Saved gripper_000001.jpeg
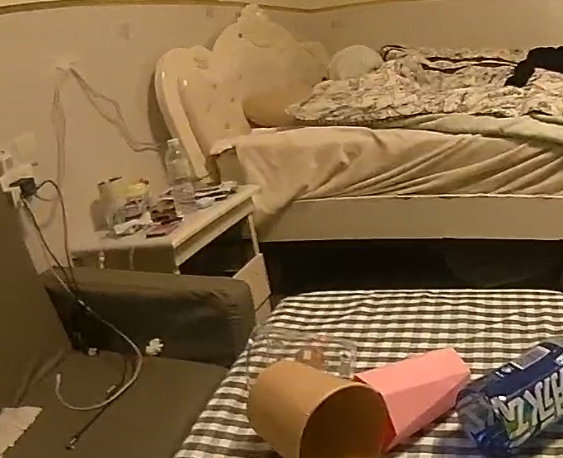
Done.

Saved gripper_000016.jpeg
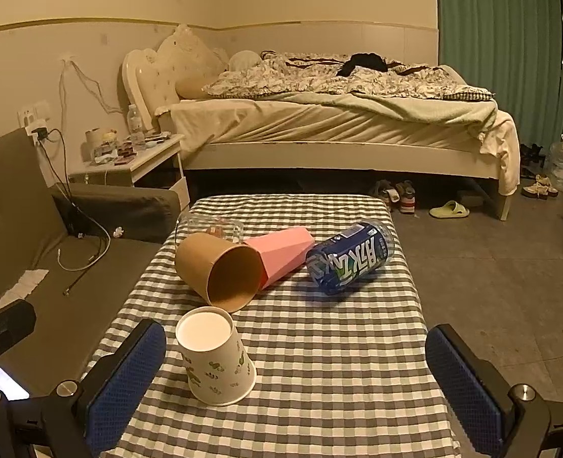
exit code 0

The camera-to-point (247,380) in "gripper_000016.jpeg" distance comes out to 0.3 m.
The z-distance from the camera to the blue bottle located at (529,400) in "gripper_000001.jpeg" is 0.3 m.
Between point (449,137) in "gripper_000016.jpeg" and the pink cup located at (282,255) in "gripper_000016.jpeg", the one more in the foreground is the pink cup located at (282,255) in "gripper_000016.jpeg".
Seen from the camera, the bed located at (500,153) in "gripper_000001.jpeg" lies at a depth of 1.4 m.
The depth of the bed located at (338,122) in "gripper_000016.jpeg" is 1.4 m.
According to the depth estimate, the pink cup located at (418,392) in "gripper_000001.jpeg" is 0.4 m from the camera.
